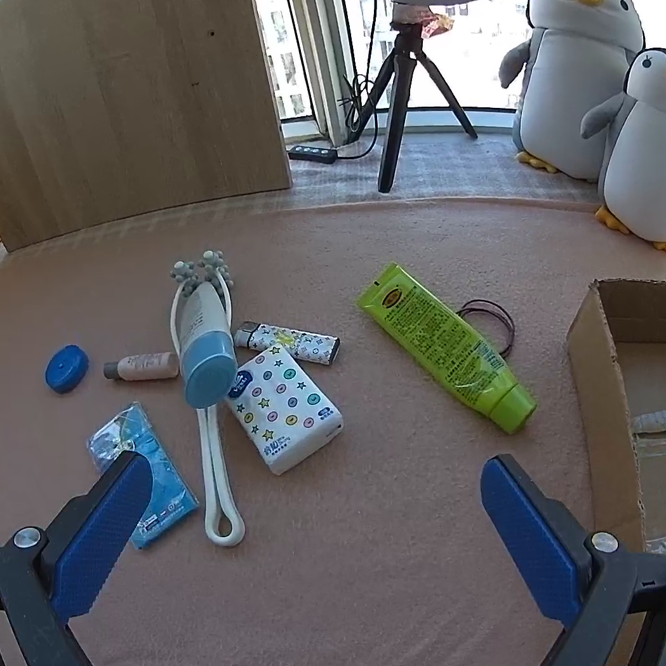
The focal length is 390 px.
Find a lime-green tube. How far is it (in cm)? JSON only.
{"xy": [412, 315], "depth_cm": 27.6}
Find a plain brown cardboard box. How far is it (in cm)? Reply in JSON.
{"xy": [646, 372], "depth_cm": 22.0}
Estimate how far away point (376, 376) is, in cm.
27.5
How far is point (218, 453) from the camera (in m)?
0.241
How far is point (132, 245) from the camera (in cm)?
44.4
